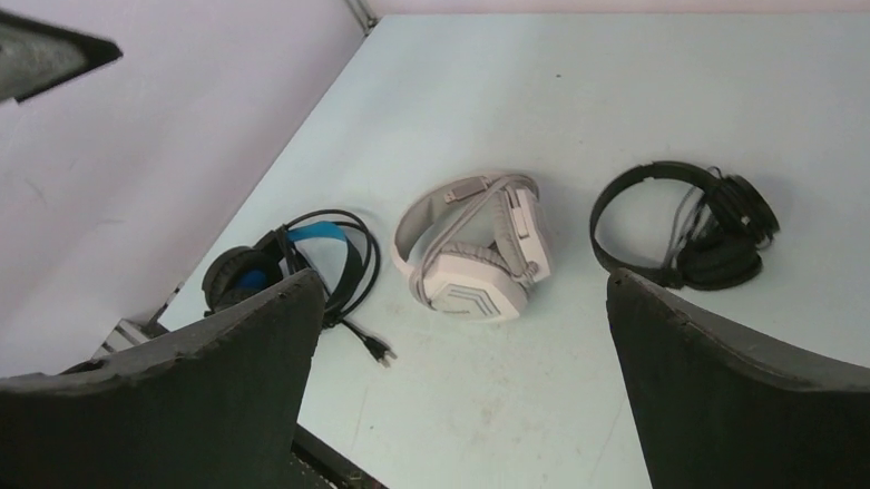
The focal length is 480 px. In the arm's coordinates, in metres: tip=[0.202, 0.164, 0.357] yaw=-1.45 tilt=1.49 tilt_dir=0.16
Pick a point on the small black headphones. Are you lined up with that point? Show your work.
Small black headphones: at (712, 260)
Where the gripper would land, going straight down: (619, 453)
Gap right in the picture ≈ 0.113 m
Gap up in the picture ≈ 0.140 m
Picture right, in the arm's axes = (cos(yaw), sin(yaw)) = (cos(-1.45), sin(-1.45)) = (0.121, -0.993)
Picture up, in the arm's axes = (-sin(yaw), cos(yaw)) = (0.993, 0.121)
Move = gap right · picture right + gap up · picture up = 0.113 · (0.121, -0.993) + 0.140 · (0.993, 0.121) = (0.153, -0.095) m
New position = tip + move = (0.202, 0.164) + (0.153, -0.095) = (0.355, 0.069) m
Distance to move = √(0.153² + (-0.095)²) = 0.180 m
Lined up (within 0.02 m)? 0.180 ≥ 0.02, so no
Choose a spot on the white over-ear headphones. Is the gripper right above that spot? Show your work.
White over-ear headphones: at (472, 280)
Where the gripper would land, going straight down: (619, 453)
Gap right in the picture ≈ -0.101 m
Gap up in the picture ≈ 0.146 m
Picture right, in the arm's axes = (cos(yaw), sin(yaw)) = (cos(-1.45), sin(-1.45)) = (0.121, -0.993)
Picture up, in the arm's axes = (-sin(yaw), cos(yaw)) = (0.993, 0.121)
Move = gap right · picture right + gap up · picture up = -0.101 · (0.121, -0.993) + 0.146 · (0.993, 0.121) = (0.133, 0.118) m
New position = tip + move = (0.202, 0.164) + (0.133, 0.118) = (0.335, 0.282) m
Distance to move = √(0.133² + 0.118²) = 0.178 m
Lined up (within 0.02 m)? 0.178 ≥ 0.02, so no
